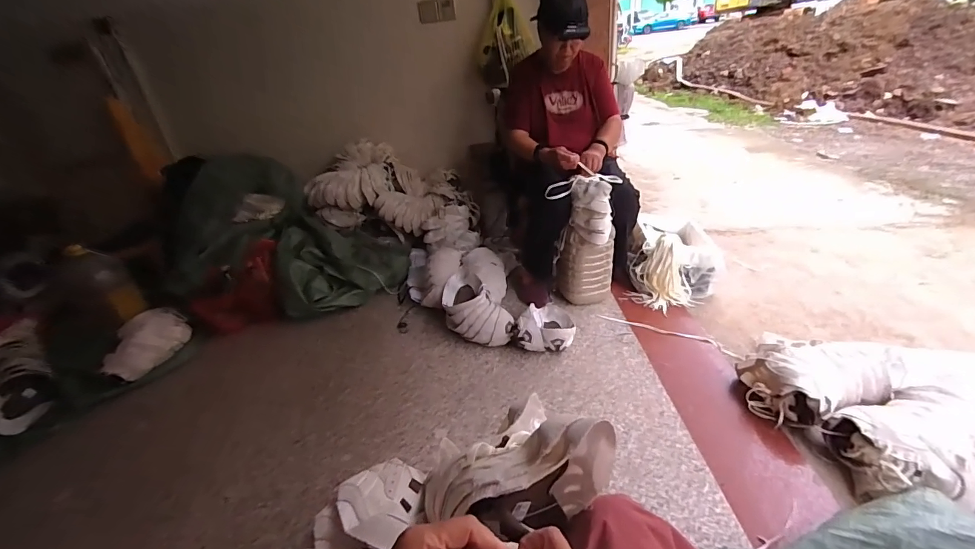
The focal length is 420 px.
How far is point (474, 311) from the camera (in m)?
1.370
